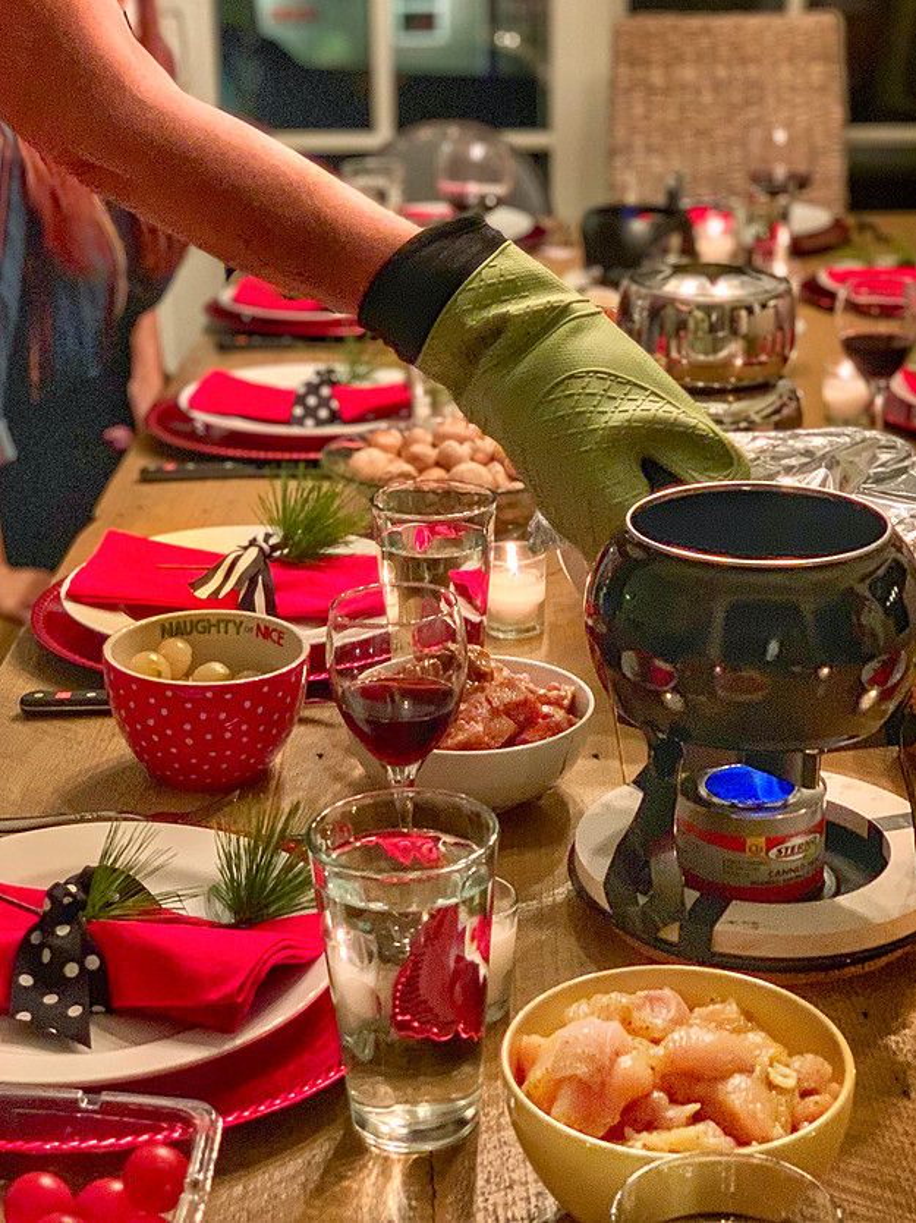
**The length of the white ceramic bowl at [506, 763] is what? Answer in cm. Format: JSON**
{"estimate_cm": 14}

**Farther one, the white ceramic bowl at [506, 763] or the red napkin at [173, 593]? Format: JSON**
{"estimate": "red napkin"}

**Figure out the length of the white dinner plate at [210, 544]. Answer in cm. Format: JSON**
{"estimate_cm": 24}

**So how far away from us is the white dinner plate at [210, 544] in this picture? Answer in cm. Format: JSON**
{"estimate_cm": 205}

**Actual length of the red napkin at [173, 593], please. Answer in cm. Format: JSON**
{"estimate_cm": 21}

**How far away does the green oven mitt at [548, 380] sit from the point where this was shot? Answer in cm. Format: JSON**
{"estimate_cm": 174}

